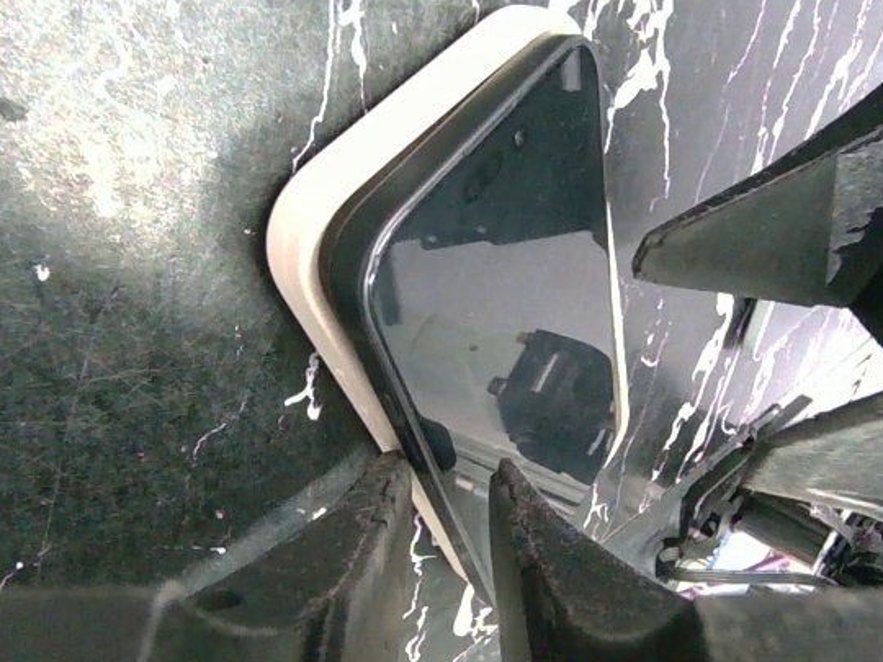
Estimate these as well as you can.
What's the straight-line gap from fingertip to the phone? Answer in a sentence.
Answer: The distance from the fingertips to the phone is 4.8 centimeters.
